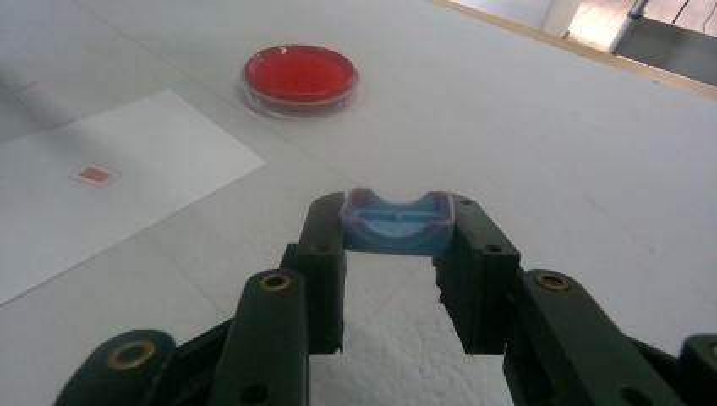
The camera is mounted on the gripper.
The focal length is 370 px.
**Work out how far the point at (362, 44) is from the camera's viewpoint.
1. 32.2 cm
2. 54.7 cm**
1

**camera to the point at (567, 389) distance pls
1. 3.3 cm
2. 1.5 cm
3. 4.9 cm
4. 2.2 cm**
3

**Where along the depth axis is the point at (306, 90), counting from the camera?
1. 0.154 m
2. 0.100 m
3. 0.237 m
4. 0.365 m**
3

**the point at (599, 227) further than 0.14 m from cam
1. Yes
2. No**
1

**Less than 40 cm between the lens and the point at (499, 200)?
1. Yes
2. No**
1

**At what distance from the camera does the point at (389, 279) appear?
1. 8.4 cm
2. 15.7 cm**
2

